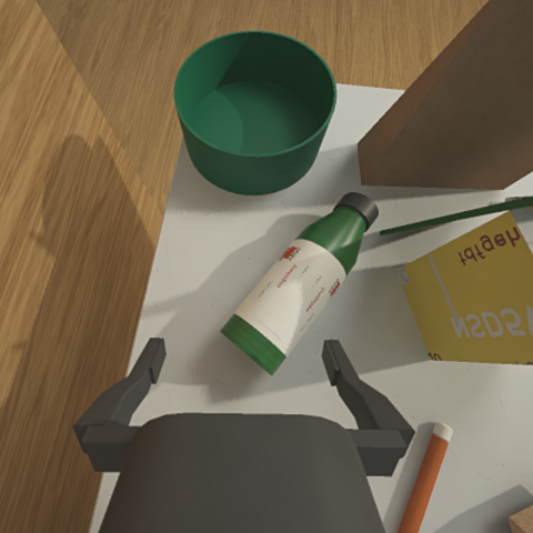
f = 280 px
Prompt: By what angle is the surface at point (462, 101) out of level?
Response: 90 deg

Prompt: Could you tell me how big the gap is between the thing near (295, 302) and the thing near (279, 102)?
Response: 4.0 cm

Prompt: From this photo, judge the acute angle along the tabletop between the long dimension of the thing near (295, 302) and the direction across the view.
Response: 52 deg

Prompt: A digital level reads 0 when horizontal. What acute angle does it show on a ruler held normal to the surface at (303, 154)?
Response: 0 deg

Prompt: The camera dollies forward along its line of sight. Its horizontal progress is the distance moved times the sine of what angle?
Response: 18 deg

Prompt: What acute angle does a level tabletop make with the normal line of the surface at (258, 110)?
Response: 90 deg

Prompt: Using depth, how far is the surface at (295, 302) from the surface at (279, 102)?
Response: 19.7 cm

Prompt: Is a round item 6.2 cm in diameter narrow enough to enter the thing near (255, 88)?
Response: yes

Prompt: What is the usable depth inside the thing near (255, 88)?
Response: 4.2 cm

